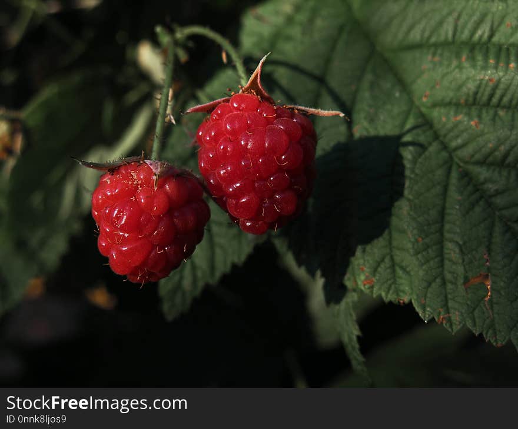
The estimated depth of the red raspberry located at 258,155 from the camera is 12.9 cm.
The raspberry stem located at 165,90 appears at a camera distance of 14.1 cm.
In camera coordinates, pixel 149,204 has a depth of 12.9 cm.
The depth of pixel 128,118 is 19.5 cm.
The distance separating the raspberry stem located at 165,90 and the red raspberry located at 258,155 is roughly 2.2 cm.
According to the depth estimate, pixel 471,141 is 14.3 cm from the camera.
